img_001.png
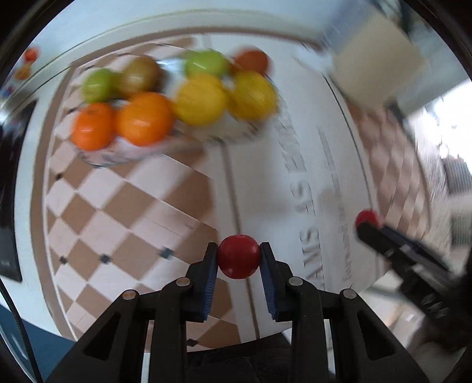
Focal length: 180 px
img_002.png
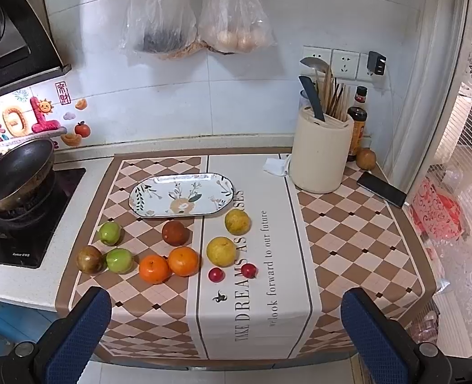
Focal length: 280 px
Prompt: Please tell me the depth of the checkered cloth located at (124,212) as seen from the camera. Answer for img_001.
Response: About 7.3 inches.

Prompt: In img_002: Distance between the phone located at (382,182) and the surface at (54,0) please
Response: About 44.1 inches.

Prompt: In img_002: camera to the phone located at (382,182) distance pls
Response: About 30.6 inches.

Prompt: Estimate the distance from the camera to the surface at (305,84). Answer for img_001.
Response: About 10.4 inches.

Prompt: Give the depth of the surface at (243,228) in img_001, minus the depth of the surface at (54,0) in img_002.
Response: -12.5 inches.

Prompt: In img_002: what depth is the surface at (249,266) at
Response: About 22.2 inches.

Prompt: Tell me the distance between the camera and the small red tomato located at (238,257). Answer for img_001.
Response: About 4.1 inches.

